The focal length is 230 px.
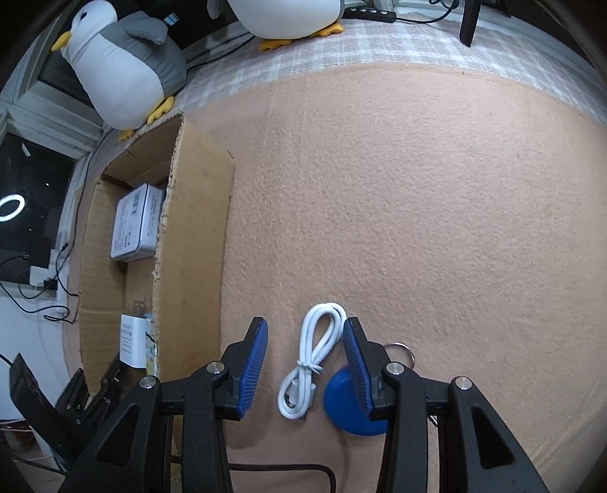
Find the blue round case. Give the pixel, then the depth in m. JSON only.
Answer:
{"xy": [347, 408], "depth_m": 0.111}

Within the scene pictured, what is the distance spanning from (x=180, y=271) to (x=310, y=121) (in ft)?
0.47

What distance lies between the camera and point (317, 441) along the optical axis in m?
0.13

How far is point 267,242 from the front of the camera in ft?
0.52

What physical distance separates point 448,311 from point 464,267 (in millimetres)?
28

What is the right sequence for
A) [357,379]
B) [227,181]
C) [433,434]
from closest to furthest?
[357,379], [433,434], [227,181]

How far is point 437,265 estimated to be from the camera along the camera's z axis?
4.73 inches

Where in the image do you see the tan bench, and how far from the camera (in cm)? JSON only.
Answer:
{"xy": [417, 212], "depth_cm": 12.7}

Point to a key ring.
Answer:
[398, 349]

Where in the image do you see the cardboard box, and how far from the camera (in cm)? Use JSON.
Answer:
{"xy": [190, 243], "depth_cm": 12.5}

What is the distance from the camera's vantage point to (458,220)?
0.12 meters

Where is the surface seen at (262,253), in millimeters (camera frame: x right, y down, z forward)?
(-28, -7, 157)

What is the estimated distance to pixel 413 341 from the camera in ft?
0.39

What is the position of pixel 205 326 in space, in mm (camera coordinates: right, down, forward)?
(-65, 41, 140)

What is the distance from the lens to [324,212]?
0.481ft

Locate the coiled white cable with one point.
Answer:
(311,364)

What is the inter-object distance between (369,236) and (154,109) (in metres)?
0.36

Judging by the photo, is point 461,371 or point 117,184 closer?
point 461,371

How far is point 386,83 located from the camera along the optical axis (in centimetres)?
14.1

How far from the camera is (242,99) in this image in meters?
0.19

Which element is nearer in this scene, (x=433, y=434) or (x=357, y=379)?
(x=357, y=379)

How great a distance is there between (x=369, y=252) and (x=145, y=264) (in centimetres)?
20.8
